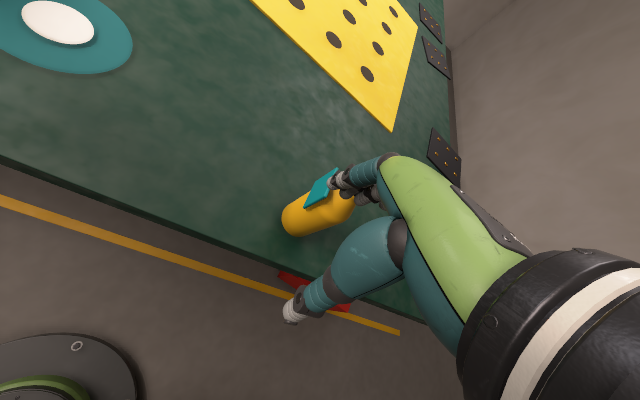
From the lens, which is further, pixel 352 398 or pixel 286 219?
pixel 352 398

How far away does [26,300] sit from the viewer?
28.54 inches

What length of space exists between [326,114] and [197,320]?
961 mm

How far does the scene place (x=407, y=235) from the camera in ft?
0.30

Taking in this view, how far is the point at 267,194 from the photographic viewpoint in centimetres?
43.1

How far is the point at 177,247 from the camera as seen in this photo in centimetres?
98.6

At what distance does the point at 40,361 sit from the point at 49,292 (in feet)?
0.66

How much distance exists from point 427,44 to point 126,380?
6.130 feet

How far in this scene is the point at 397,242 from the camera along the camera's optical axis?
0.09m

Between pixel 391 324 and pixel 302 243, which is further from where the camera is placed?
pixel 391 324

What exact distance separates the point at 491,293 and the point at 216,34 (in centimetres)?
61.3

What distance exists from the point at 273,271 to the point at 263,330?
0.878 feet

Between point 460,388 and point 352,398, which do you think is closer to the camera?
point 352,398

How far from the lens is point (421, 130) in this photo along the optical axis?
85.8 cm

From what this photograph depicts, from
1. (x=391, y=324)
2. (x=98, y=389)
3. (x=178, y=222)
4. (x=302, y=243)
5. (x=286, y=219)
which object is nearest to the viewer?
(x=178, y=222)

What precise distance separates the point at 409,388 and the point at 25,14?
2.06 metres

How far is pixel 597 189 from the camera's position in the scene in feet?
5.66

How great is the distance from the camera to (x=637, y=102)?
1764 mm

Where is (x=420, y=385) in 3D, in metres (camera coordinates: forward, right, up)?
(1.491, 0.654, -1.208)

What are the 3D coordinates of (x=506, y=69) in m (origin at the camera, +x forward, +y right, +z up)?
(2.938, 2.393, 1.675)

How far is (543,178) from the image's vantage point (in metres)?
2.04

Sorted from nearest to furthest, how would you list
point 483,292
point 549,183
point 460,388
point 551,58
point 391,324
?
1. point 483,292
2. point 391,324
3. point 460,388
4. point 549,183
5. point 551,58

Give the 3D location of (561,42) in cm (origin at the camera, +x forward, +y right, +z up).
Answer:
(249.4, 263.1, 171.6)
